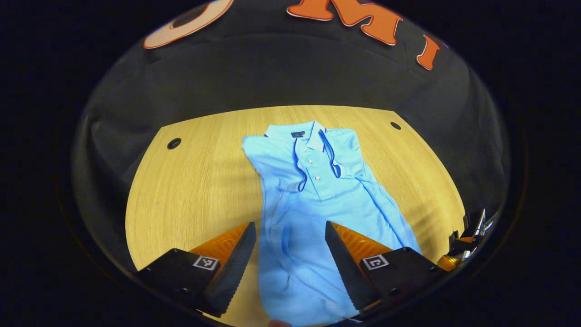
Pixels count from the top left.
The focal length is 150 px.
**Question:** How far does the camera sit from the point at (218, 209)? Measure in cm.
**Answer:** 24.8 cm

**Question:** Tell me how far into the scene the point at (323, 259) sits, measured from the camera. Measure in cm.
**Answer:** 19.6 cm

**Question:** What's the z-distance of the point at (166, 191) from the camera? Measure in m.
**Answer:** 0.256 m

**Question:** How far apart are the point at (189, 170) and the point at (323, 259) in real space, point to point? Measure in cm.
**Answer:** 36.5 cm

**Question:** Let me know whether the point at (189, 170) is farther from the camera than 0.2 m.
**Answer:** Yep

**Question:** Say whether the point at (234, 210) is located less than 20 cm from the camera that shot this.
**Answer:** Nope

